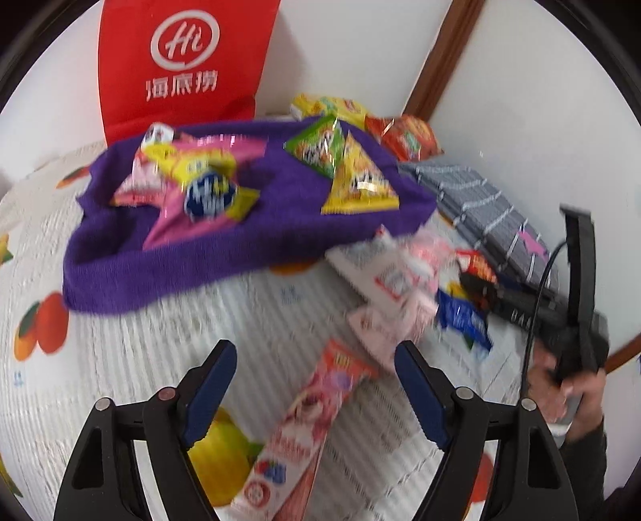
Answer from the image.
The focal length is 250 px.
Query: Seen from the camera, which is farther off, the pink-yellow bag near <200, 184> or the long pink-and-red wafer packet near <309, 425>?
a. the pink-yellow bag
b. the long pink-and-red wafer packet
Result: a.
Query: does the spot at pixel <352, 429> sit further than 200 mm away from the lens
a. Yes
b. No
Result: b.
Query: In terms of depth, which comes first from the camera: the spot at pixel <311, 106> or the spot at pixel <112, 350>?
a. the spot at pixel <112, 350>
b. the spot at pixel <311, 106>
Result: a.
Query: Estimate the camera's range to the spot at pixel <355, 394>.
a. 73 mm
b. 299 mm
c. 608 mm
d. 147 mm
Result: d.
